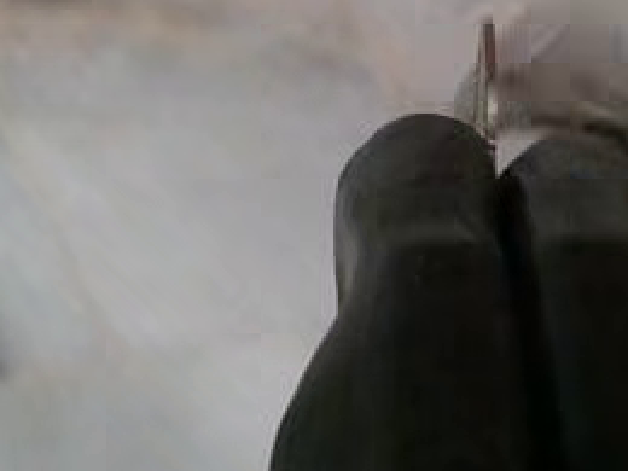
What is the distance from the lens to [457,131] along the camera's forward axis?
90 millimetres

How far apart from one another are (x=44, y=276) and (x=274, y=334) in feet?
0.50

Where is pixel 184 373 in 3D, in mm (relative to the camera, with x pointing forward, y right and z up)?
(645, -82, -87)

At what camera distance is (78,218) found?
635mm

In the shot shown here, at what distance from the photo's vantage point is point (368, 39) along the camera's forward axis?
591 millimetres

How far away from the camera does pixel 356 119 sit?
0.60m

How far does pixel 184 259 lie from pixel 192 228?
0.068 ft

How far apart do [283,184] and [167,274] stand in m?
0.10

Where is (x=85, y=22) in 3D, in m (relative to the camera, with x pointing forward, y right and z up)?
(0.613, -0.142, 0.134)

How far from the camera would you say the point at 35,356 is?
2.157 feet

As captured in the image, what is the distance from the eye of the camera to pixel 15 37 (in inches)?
24.47

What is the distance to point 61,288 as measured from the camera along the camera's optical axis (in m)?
0.65

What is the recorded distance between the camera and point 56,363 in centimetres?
65.6

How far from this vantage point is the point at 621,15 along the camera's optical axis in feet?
1.86

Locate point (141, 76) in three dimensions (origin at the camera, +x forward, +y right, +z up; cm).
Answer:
(61.5, -10.8, 10.1)
